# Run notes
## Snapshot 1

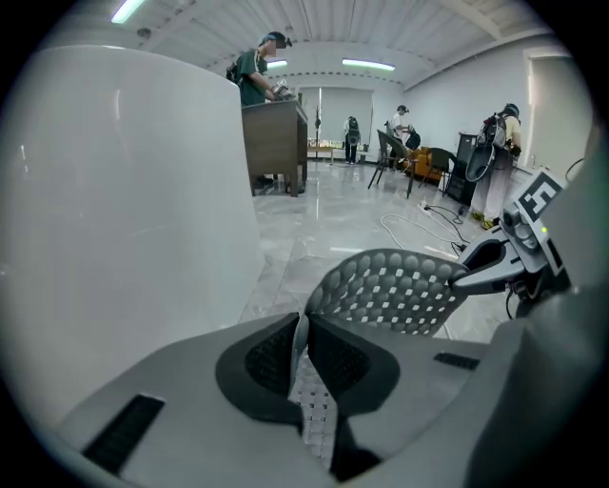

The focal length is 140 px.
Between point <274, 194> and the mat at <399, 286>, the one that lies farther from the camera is point <274, 194>.
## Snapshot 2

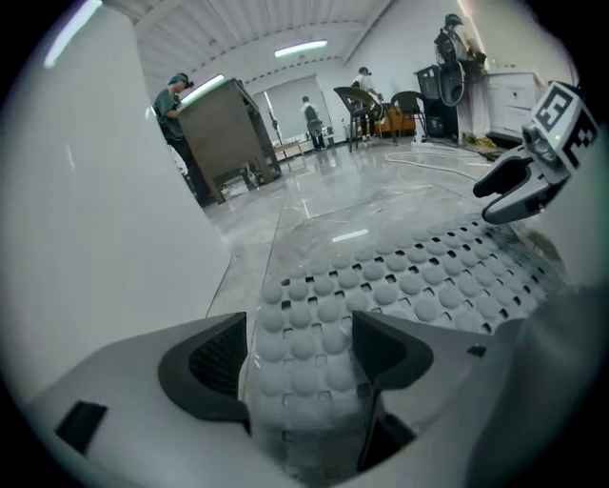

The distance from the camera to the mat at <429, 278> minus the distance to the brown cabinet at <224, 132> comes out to -59 centimeters.
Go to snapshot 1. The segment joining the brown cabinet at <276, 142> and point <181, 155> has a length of 103 centimeters.
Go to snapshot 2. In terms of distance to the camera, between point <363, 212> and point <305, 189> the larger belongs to point <305, 189>.
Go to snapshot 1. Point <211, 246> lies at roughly 26 centimeters from the camera.
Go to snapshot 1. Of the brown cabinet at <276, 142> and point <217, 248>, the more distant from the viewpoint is the brown cabinet at <276, 142>.
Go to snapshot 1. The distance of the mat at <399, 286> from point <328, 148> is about 447 centimeters.
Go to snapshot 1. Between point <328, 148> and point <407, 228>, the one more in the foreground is point <407, 228>.
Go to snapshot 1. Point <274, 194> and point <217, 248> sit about 111 centimeters from each other.
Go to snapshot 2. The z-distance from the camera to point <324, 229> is 25 centimeters.
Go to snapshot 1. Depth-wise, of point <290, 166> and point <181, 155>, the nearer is point <181, 155>.
